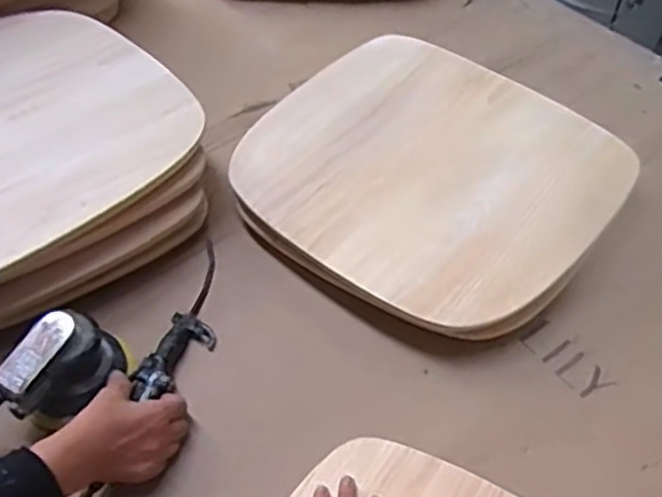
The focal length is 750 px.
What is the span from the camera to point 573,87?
1.11 m

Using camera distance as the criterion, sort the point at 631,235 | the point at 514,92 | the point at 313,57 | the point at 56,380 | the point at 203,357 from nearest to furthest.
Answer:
the point at 56,380 < the point at 203,357 < the point at 631,235 < the point at 514,92 < the point at 313,57

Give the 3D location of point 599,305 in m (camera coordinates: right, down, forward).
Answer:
(0.314, 0.066, 0.865)

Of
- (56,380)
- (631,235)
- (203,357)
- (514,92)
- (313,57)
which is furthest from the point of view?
(313,57)

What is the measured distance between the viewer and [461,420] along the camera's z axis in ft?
2.53

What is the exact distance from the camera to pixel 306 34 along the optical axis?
1.24 m

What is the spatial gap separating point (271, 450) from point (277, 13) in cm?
81.8

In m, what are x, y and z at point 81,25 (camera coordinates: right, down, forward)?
(-0.335, -0.300, 1.028)

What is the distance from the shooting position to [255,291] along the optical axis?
0.87 metres

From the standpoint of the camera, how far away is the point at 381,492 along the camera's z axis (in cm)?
69.4

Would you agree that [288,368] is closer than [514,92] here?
Yes

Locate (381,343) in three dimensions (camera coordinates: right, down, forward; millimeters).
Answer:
(57, 105, 831)

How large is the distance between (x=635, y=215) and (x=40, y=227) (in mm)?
713

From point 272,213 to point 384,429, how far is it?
27.9 centimetres

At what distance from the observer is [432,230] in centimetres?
86.3

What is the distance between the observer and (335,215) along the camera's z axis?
34.53 inches

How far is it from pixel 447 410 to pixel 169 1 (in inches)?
34.14

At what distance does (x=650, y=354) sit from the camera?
0.82m

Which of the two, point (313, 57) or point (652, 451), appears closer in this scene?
point (652, 451)

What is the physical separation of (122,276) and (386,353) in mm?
324

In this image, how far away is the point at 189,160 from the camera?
0.87m

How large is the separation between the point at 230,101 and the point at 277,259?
1.038ft
